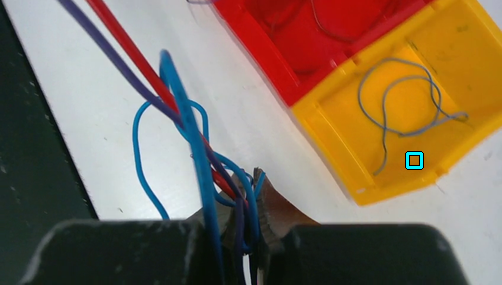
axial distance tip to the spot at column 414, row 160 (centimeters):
5.5
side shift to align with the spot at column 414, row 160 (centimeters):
right 15.6
